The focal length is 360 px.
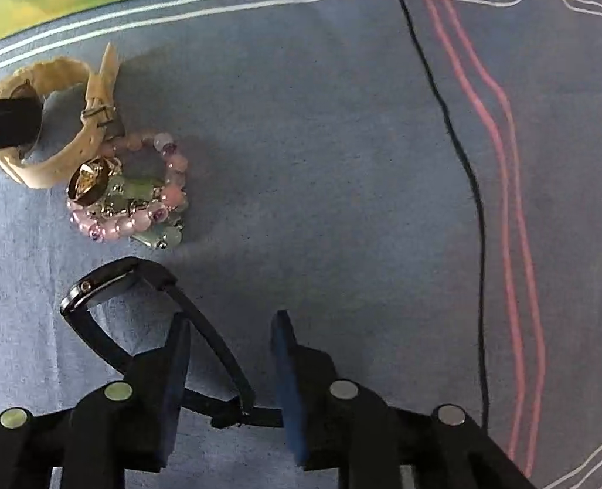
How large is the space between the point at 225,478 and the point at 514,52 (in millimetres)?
270

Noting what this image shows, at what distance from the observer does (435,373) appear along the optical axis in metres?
0.140

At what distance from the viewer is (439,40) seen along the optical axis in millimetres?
167

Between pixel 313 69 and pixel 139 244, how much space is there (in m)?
0.114

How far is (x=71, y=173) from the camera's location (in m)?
0.129

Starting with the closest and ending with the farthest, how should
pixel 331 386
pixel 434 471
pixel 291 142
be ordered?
1. pixel 434 471
2. pixel 331 386
3. pixel 291 142

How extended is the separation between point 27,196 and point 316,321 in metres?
0.150

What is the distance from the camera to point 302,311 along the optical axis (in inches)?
5.55

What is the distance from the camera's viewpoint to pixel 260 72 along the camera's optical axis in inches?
6.16

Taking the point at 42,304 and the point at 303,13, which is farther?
the point at 303,13

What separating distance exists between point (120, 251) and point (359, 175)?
10.7cm

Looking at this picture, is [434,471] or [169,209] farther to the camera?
[169,209]

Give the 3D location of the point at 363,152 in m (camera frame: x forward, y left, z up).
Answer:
(0.153, -0.028, 0.039)

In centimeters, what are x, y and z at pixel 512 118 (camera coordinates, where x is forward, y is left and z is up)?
(16.1, -11.7, 6.4)

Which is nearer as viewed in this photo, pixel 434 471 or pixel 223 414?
pixel 434 471

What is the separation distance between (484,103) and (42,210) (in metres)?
0.228

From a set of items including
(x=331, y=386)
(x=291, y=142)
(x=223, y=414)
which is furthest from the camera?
(x=291, y=142)

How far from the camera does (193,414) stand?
13.1 centimetres

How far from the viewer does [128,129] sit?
0.485ft

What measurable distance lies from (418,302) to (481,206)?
0.179 ft

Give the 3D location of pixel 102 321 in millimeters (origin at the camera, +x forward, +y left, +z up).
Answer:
(134, 83, -34)

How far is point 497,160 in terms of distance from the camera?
0.514 ft

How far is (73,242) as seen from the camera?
5.43 inches
